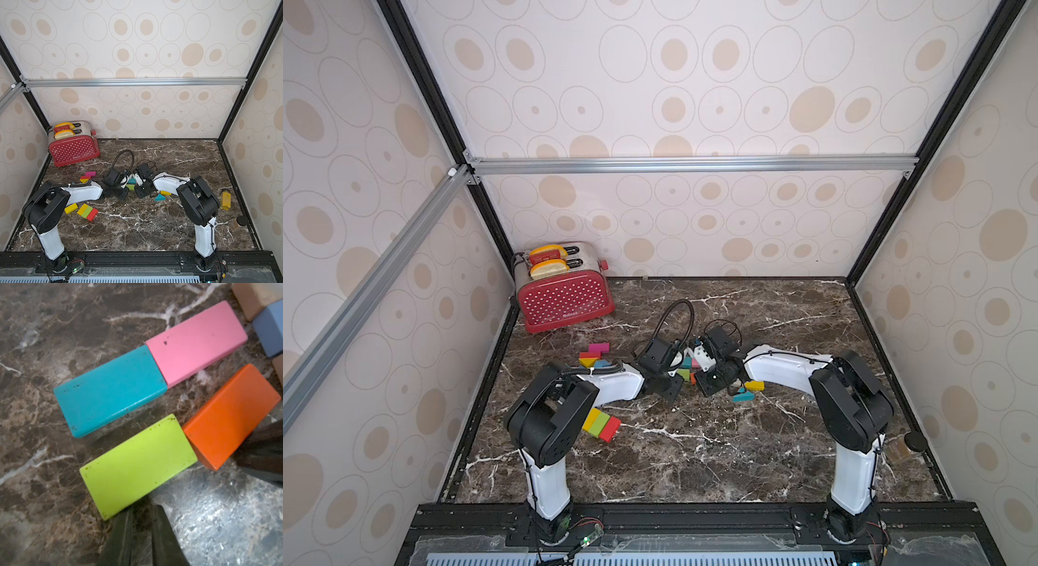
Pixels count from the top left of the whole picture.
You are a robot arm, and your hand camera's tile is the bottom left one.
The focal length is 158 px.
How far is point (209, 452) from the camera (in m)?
0.092
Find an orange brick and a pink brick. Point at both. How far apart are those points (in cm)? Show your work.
Orange brick: pixel (231, 415), depth ≈ 9.5 cm
Pink brick: pixel (196, 343), depth ≈ 9.8 cm
Gap in the image plane ≈ 4.7 cm
Depth gap = 9.8 - 9.5 = 0.3 cm
Distance = √(gap in the image plane² + depth gap²) = √(4.7² + 0.3²) = 4.7 cm
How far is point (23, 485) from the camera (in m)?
0.097
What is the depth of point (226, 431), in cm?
9.3
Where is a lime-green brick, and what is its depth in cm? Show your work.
Location: (137, 464)
Edge pixels: (91, 495), (186, 438)
Size in the image = √((186 - 91)² + (495 - 438)²) = 111 px
Real size ≈ 6.1 cm
Depth = focal length · real size / size in the image = 158 · 6.1 / 111 = 8.7 cm
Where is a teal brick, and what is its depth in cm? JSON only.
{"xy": [111, 390], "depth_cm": 9.1}
